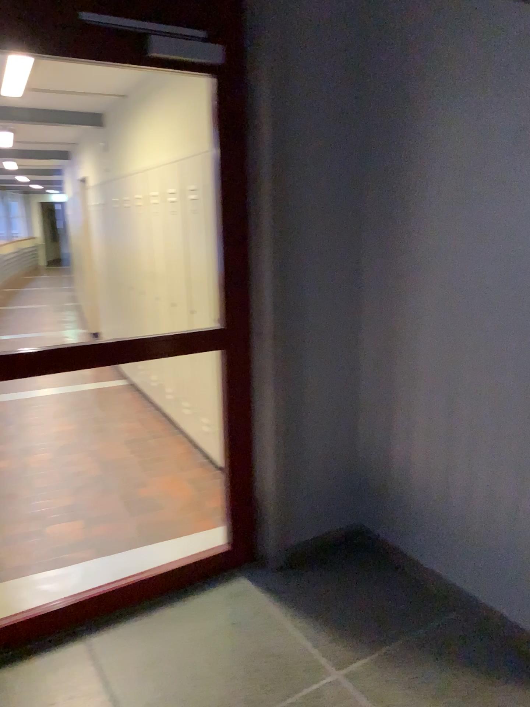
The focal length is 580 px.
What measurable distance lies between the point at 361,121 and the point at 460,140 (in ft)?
1.77

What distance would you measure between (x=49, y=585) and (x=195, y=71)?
84.4 inches

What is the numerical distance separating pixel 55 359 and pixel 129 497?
146 centimetres

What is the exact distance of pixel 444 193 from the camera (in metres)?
2.13

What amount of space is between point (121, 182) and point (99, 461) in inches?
87.7

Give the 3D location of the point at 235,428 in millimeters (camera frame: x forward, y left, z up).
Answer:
(2471, 124, -348)

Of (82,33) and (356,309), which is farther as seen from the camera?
(356,309)

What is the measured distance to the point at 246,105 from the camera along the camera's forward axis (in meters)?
2.22

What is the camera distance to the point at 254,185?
225cm

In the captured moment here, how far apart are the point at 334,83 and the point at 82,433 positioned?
2.98m

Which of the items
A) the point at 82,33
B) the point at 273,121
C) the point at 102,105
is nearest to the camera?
the point at 82,33

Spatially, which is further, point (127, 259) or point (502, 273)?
point (127, 259)

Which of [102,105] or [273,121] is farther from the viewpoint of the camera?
[102,105]

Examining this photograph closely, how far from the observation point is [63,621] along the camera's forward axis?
223cm

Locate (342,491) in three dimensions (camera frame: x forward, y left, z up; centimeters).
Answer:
(283, -38, -71)

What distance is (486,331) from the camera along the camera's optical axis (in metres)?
2.05

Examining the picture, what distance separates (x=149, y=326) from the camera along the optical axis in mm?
4406

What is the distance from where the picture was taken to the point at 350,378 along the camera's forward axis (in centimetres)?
272

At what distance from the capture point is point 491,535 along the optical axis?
7.01ft

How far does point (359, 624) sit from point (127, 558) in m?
1.11

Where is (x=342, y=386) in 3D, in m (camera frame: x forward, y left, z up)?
(2.71, -0.36, -0.19)

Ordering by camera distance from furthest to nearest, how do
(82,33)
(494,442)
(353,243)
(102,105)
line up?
(102,105) → (353,243) → (494,442) → (82,33)

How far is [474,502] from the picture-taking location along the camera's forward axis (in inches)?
86.0
